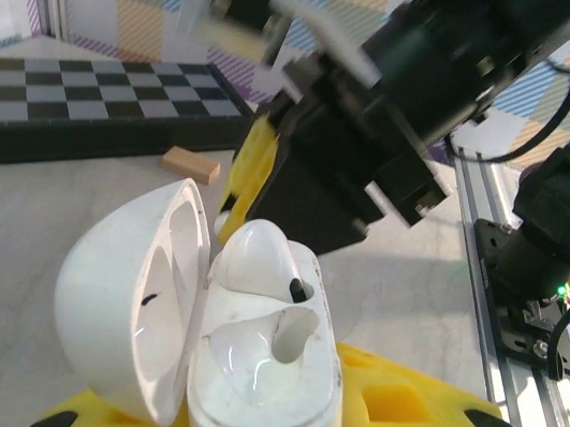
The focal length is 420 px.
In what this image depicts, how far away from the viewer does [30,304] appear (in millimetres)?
305

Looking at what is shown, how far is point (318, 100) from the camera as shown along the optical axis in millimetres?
168

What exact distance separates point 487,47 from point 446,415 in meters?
0.150

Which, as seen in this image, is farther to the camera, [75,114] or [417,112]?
[75,114]

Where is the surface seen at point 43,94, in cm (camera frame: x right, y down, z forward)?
(-27.2, -13.4, 45.8)

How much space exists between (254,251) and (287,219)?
0.110m

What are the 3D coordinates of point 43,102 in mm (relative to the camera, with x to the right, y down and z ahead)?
(-265, -122, 446)

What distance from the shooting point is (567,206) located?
1.158 ft

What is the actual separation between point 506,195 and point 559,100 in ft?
0.566

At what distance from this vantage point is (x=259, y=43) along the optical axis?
152 mm

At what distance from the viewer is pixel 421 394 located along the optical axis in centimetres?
6.7

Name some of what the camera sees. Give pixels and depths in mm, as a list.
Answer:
- open charging case (239, 378): 54 mm
- empty socket (293, 341): 61 mm

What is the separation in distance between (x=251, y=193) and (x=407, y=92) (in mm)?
80

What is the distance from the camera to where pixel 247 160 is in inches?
8.35

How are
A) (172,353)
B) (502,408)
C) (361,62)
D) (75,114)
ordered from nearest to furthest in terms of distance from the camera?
(172,353)
(361,62)
(502,408)
(75,114)

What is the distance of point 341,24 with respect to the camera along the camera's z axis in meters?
0.645

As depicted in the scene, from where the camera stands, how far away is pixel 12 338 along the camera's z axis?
0.282m

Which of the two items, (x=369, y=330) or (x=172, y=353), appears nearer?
(x=172, y=353)
